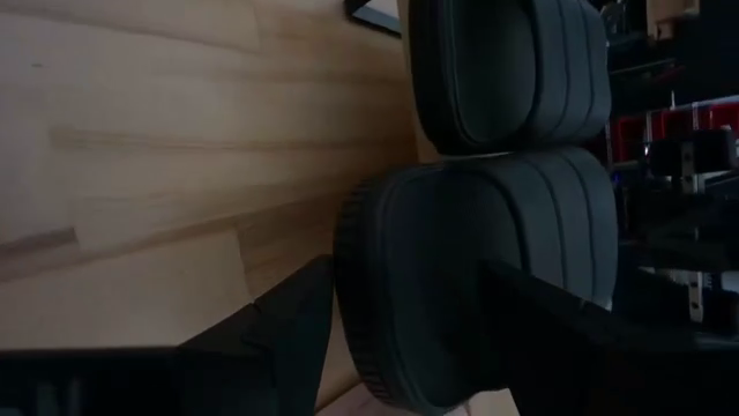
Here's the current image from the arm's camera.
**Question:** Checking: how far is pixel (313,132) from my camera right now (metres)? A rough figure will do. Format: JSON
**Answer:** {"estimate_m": 0.19}

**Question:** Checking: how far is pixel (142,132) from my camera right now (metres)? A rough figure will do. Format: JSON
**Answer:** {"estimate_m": 0.13}

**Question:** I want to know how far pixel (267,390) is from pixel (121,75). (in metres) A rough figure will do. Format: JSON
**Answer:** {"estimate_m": 0.12}

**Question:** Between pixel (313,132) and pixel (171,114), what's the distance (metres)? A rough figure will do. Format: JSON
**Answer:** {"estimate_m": 0.07}

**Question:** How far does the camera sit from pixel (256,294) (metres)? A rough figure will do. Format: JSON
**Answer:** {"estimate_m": 0.16}

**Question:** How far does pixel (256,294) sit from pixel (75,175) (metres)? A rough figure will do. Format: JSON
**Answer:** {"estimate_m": 0.08}

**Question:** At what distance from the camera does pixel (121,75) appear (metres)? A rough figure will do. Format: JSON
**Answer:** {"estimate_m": 0.13}

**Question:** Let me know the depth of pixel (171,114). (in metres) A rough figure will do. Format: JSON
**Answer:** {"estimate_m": 0.14}

